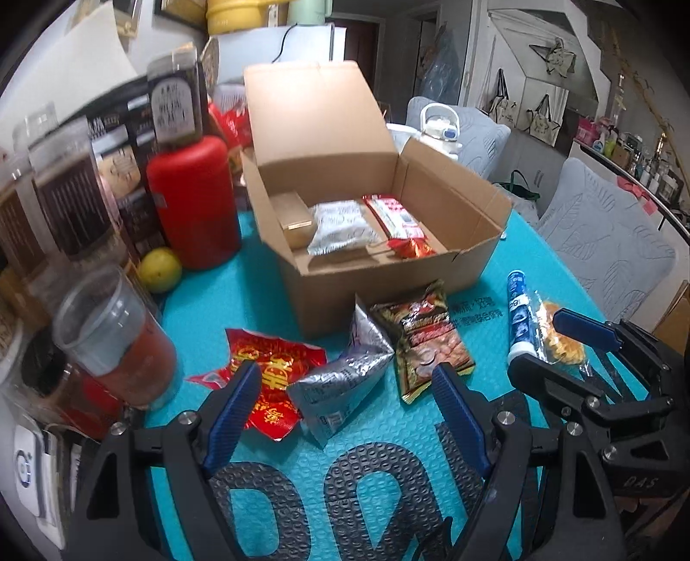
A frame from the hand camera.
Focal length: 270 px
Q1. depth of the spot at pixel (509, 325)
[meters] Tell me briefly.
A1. I'd estimate 0.27 m.

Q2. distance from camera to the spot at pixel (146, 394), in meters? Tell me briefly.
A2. Somewhere near 0.16 m.

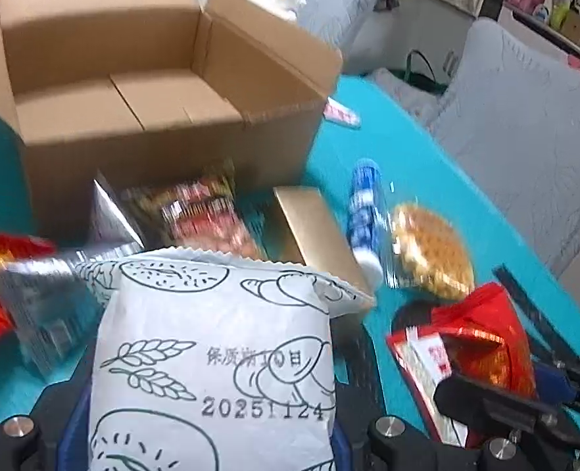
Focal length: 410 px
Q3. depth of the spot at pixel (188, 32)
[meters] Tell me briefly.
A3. I'd estimate 0.43 m.

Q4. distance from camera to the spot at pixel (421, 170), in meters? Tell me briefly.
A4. Somewhere near 0.45 m.

